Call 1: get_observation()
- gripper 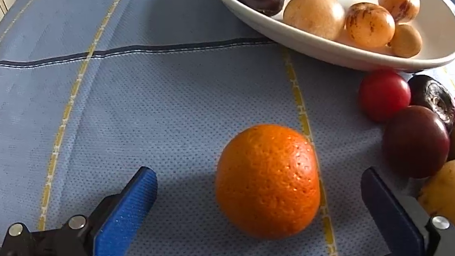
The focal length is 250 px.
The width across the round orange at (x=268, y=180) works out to 0.039 meters.
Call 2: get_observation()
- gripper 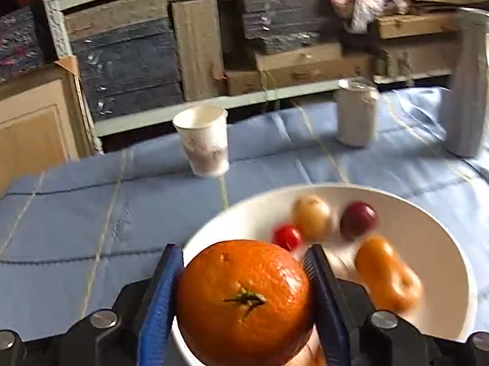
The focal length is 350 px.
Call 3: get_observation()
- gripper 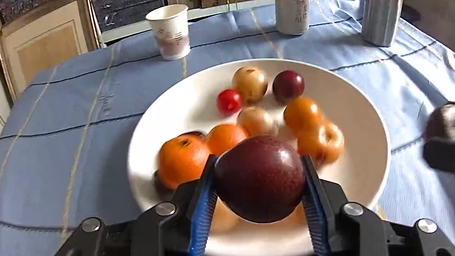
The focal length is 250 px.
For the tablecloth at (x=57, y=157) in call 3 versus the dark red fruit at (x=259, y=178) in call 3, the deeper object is the tablecloth.
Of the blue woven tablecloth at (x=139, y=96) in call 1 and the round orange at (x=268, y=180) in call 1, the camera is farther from the blue woven tablecloth.
